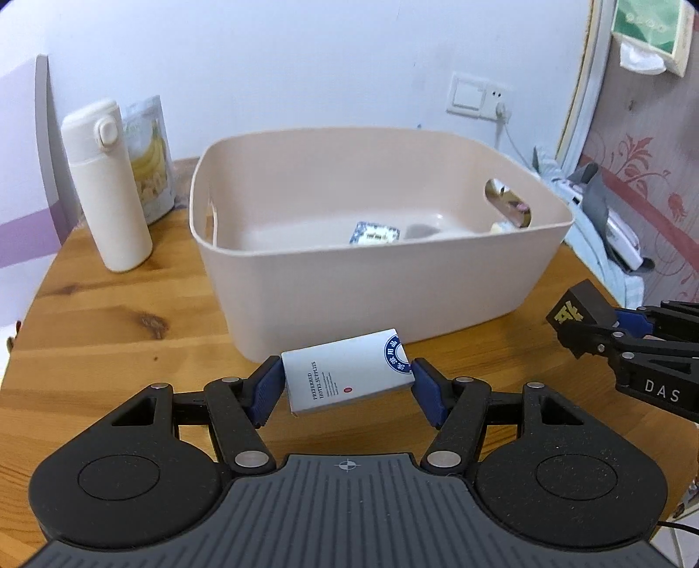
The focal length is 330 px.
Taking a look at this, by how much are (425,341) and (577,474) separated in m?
0.220

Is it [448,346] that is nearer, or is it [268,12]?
[448,346]

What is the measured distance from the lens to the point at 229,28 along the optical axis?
0.384m

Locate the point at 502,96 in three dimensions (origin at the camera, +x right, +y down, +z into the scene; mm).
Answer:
(345, -423, 577)

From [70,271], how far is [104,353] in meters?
0.160

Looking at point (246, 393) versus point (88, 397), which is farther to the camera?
point (88, 397)

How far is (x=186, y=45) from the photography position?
1.249 ft

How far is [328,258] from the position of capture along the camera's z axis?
15.6 cm

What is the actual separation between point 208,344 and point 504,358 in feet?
0.827

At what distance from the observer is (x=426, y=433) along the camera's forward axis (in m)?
0.207

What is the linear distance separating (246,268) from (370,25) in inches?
21.27

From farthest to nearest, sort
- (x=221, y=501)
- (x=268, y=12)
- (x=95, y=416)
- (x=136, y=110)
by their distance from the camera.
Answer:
(x=268, y=12)
(x=136, y=110)
(x=95, y=416)
(x=221, y=501)

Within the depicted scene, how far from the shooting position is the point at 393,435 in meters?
0.205

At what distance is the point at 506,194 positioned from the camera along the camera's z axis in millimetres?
315

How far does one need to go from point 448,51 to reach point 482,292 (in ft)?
1.785

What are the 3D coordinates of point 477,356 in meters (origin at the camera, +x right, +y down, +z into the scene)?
(0.111, 0.060, 0.259)

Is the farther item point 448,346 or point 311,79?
point 311,79

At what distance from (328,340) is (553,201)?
234mm

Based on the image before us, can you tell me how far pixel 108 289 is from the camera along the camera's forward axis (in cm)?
27.8

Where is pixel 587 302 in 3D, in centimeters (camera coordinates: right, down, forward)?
(15.6, 1.0, 16.9)

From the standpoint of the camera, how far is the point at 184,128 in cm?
48.4

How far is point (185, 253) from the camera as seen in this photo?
0.326 meters

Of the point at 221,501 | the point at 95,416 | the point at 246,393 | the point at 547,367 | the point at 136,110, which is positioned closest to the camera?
the point at 221,501
